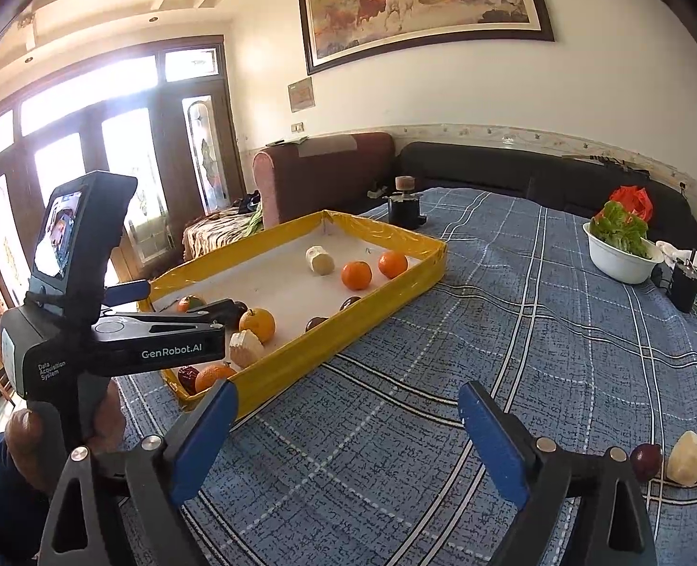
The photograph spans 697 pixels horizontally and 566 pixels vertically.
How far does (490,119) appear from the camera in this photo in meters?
1.381

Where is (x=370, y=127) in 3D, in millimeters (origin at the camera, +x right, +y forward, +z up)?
(162, 1948, 1165)

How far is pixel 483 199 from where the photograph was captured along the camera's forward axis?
61.5cm

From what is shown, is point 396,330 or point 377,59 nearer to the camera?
point 396,330

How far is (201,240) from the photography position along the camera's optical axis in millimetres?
2176

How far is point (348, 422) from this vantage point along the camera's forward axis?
182mm

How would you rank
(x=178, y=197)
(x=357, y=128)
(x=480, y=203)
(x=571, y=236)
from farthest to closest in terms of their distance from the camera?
(x=178, y=197) > (x=357, y=128) > (x=480, y=203) > (x=571, y=236)

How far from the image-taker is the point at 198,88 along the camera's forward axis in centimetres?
236.6

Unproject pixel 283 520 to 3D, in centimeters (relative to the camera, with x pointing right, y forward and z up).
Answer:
(-3.7, 11.9, -13.2)

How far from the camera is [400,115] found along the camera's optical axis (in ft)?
5.732

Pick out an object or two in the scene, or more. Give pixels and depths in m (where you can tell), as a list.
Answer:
- worktop [447,377]: 0.204 m
- dark plum [647,461]

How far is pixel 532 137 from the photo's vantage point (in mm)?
1255

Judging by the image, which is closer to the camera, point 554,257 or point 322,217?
point 554,257

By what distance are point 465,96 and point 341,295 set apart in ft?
5.750

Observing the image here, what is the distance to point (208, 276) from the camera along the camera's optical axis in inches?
14.42

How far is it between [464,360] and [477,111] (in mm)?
1768

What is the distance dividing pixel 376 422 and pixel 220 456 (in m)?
0.111

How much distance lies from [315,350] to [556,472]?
0.191 metres
